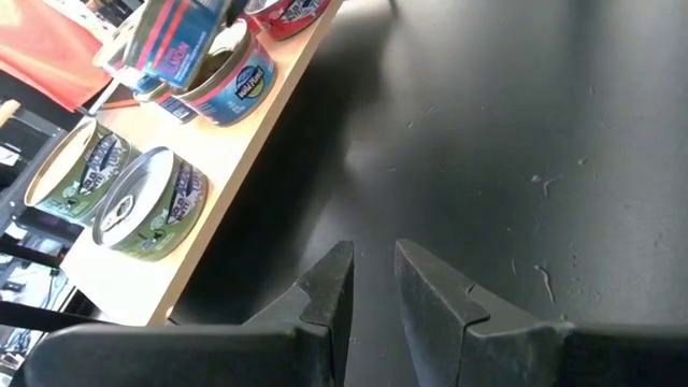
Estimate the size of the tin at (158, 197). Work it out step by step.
Real size: about 7.4 cm
Opposite edges: (120, 251), (185, 161)
Size in pixels = sqrt((185 - 120)^2 + (251 - 161)^2) = 111 px
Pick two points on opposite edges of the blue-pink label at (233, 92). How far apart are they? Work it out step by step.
Real size: about 7.1 cm
Opposite edges: (209, 118), (269, 56)
Size in pixels = sqrt((269 - 209)^2 + (118 - 56)^2) = 86 px
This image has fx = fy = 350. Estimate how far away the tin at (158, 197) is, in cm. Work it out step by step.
Depth = focal length * real size / size in pixels = 350 * 7.4 / 111 = 23.3 cm
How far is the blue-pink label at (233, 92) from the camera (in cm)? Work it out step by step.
Depth = focal length * real size / size in pixels = 350 * 7.1 / 86 = 28.9 cm
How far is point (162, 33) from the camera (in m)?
0.230
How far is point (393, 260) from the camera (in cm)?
20.2
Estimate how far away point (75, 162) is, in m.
0.262
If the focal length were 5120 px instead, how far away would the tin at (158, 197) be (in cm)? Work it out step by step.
Depth = focal length * real size / size in pixels = 5120 * 7.4 / 111 = 341.3 cm
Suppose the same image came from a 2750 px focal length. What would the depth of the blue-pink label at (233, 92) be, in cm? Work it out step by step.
Depth = focal length * real size / size in pixels = 2750 * 7.1 / 86 = 227.0 cm
